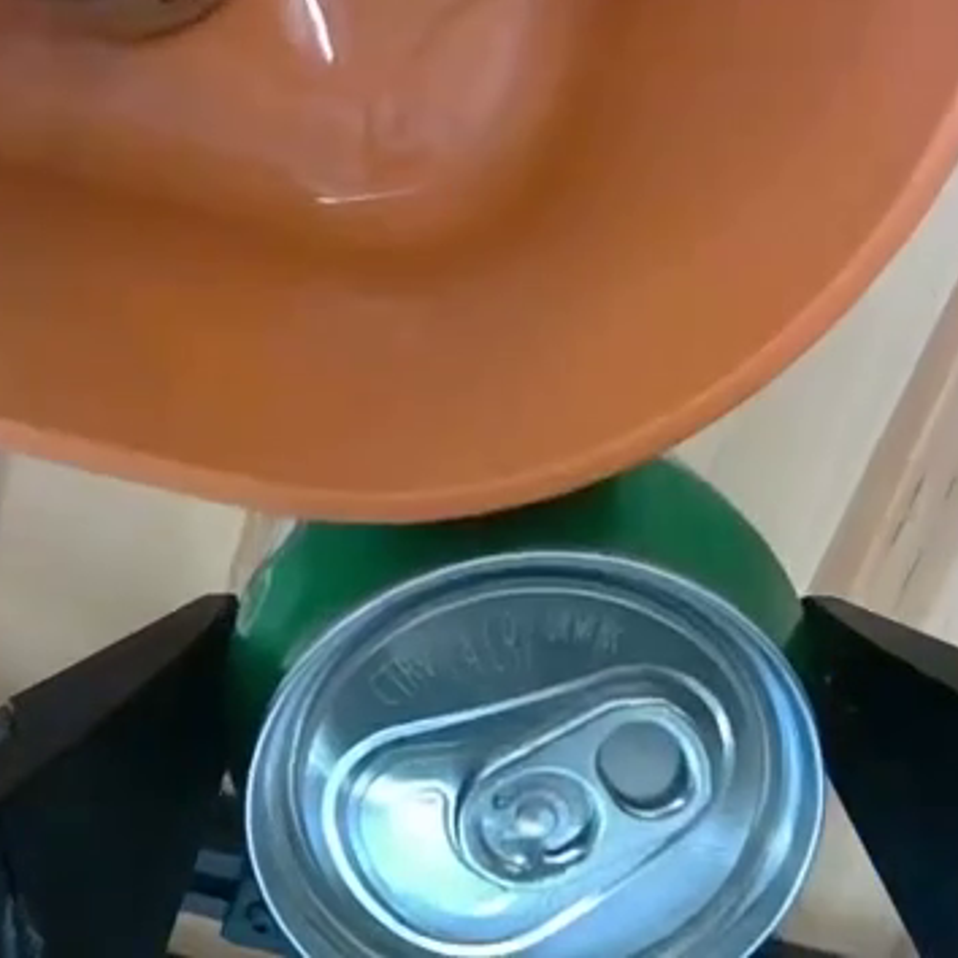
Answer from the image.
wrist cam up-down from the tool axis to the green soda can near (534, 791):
0.4 cm down
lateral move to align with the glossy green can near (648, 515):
1.1 cm to the right
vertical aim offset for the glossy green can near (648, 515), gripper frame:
2.1 cm up
